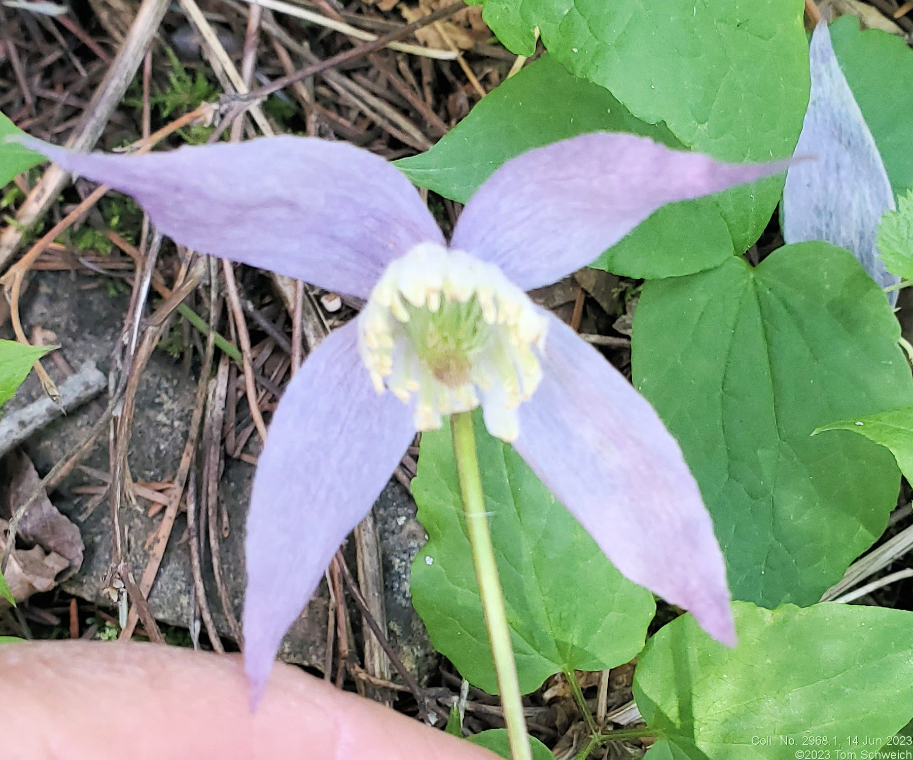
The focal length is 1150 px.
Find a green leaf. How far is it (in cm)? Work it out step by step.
Pixel: (563, 118)
Edges: (470, 113), (730, 250)
Span in pixels = sqrt((730 - 470)**2 + (250 - 113)**2) = 294 px
True span ~ 3.6 cm
Distance from the camera = focal length * true span / span in pixels = 1150 * 3.6 / 294 = 14.1 cm
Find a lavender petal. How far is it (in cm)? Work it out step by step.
Pixel: (275, 206)
Edges: (23, 141), (443, 239)
Span in pixels = sqrt((443 - 23)**2 + (239 - 141)**2) = 431 px
True span ~ 3.8 cm
Distance from the camera = focal length * true span / span in pixels = 1150 * 3.8 / 431 = 10.1 cm
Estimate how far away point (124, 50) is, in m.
0.166
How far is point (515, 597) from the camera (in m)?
0.141
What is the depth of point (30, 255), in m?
0.166
